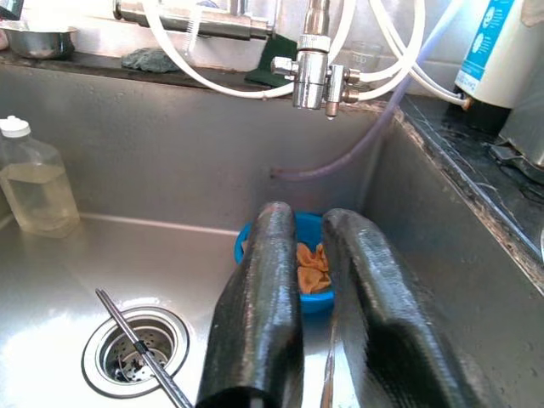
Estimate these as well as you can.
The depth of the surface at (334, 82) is 257 mm.
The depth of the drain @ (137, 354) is 362 mm.
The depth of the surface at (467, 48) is 400 mm.
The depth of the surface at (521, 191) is 241 mm.
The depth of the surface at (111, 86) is 417 mm.
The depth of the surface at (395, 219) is 356 mm.
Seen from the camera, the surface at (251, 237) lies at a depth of 80 mm.
